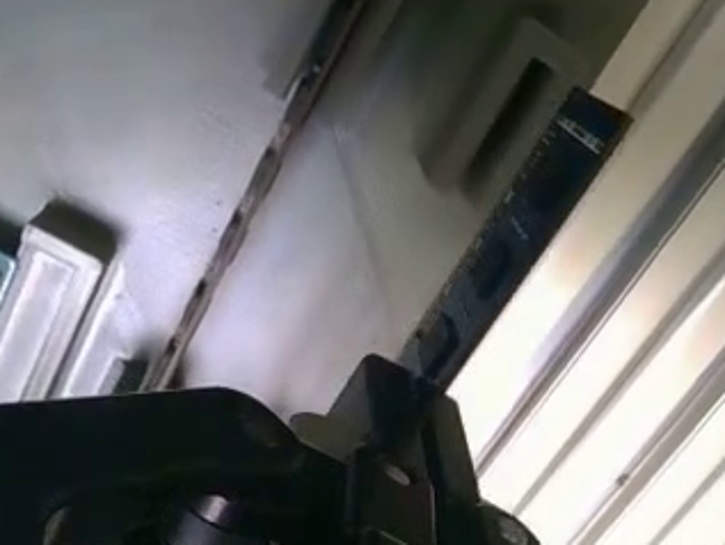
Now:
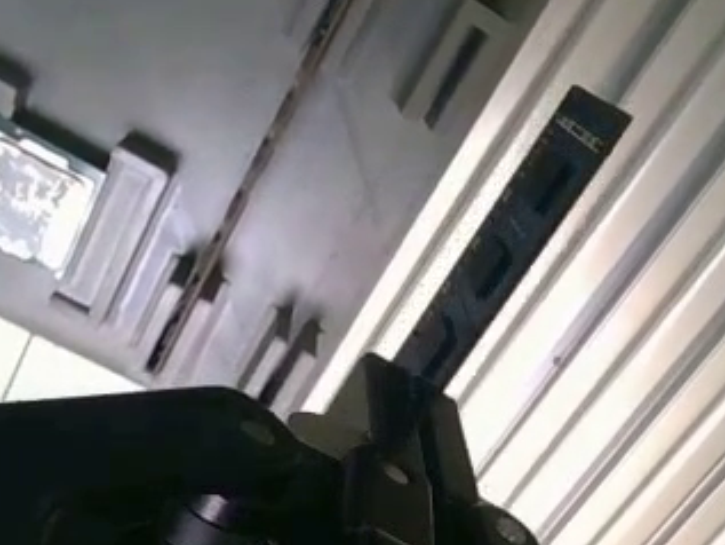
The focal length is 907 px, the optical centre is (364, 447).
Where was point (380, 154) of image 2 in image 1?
[396, 231]
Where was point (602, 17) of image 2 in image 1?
[705, 44]
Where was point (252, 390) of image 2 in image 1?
hidden
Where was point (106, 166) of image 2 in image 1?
[15, 250]
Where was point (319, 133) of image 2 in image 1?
[310, 203]
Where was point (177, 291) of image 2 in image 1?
hidden
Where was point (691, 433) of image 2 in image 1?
out of view
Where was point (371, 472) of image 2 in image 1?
on the gripper
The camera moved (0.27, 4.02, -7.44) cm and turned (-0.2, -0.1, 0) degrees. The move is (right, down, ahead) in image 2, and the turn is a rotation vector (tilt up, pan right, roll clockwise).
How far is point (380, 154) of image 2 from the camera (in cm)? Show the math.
Same point in image 1: (396, 231)
Lens distortion: small
With the camera's turn undone = (396, 231) rotated by (0.2, 0.1, 0) degrees = (398, 228)
Shift in y = 228 − 154 = 74 px
Pixels from centre = 228 − 447 = -219 px
Depth = (focal length × move down − pixels from centre × move ahead) / shift = (907 × 4.02 − (-219) × (-7.44)) / 74 = (3646.14 − 1629.36) / 74 = 2016.78 / 74 = 27.3 cm
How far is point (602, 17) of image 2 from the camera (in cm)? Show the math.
Same point in image 1: (705, 44)
Lens distortion: small
With the camera's turn undone = (705, 44) rotated by (0.2, 0.1, 0) degrees = (707, 40)
Shift in x = 707 − 602 = 105 px
Pixels from centre = 707 − 364 = 343 px
Depth = (focal length × move right − pixels from centre × move ahead) / shift = (907 × 0.27 − 343 × (-7.44)) / 105 = (244.89 − (-2551.92)) / 105 = 2796.81 / 105 = 26.6 cm
